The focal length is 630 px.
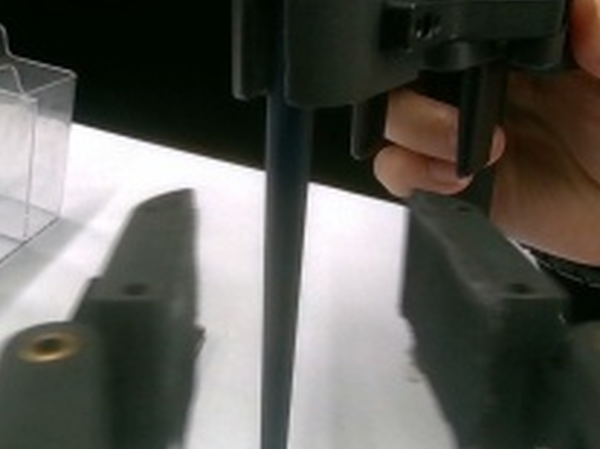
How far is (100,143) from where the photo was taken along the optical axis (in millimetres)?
468

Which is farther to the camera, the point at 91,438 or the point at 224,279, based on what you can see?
the point at 224,279

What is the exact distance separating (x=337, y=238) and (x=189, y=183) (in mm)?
111

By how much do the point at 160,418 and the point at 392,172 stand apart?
5.34 inches

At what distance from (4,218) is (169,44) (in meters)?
0.605

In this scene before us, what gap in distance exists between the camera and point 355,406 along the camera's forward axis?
27.1cm

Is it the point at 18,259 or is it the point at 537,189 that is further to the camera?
the point at 18,259

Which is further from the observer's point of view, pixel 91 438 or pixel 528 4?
pixel 528 4

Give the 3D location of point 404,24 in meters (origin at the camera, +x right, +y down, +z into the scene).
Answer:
(0.017, -0.033, 0.105)

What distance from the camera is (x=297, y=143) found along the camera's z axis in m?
0.108

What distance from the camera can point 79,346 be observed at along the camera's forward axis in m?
0.066

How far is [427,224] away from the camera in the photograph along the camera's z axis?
9.2 centimetres

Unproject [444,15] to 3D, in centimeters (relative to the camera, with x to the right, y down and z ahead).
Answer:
(2.6, -3.8, 11.6)

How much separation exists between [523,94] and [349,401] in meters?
0.143

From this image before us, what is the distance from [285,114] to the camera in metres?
0.105

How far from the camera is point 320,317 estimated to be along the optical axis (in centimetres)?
32.7

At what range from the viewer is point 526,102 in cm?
21.7
